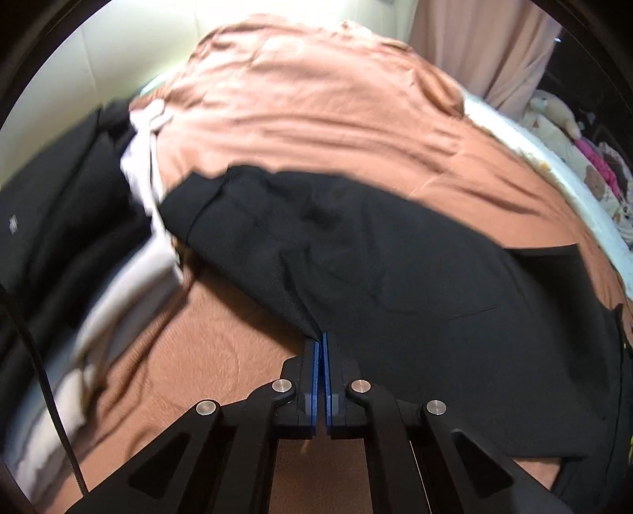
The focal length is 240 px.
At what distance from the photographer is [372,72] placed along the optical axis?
0.282m

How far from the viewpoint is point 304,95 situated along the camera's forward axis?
258mm

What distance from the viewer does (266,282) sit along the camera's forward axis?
5.23 inches

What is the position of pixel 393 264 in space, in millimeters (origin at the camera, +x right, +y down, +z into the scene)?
(51, -7, 164)

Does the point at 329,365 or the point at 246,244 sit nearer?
the point at 329,365

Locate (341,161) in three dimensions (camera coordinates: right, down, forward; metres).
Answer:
(0.023, -0.115, 0.233)

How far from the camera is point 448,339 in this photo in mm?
145

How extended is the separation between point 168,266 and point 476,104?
1.071 metres

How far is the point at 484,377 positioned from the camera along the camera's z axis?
133mm

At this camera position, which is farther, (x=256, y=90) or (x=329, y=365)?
(x=256, y=90)

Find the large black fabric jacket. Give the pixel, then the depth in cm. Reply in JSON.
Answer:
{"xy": [396, 277], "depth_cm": 16.0}

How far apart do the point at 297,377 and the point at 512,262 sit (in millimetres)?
240

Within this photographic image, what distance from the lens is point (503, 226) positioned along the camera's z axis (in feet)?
0.792

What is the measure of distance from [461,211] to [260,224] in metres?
0.214

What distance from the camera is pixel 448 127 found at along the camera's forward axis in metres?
0.399

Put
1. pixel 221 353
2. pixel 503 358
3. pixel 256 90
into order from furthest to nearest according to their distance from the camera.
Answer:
pixel 256 90, pixel 503 358, pixel 221 353

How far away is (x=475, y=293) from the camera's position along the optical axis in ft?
0.548

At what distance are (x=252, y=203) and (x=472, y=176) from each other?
1.065 ft
